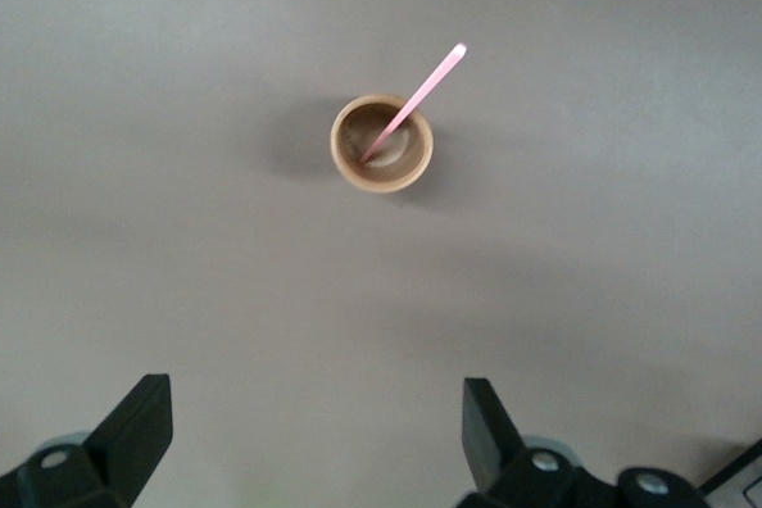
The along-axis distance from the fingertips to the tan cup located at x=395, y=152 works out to 34 cm.
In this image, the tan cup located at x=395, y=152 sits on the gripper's right.
